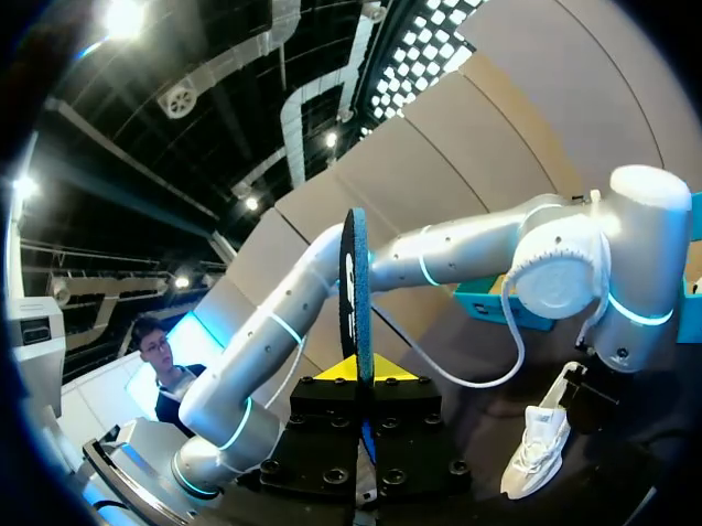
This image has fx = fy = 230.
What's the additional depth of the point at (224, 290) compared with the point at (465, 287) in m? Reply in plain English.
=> Looks like 1.1 meters.
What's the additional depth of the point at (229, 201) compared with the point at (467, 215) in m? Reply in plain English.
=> Looks like 3.9 meters.
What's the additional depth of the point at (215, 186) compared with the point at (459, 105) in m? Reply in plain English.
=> Looks like 3.4 meters.
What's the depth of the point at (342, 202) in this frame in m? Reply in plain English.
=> Around 1.9 meters.
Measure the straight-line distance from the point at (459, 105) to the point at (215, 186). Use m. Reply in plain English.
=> Around 5.7 meters.
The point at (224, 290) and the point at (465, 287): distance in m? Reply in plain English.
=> Around 1.9 meters, point to point.
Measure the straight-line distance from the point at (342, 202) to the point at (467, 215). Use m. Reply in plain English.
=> It's about 1.1 meters.
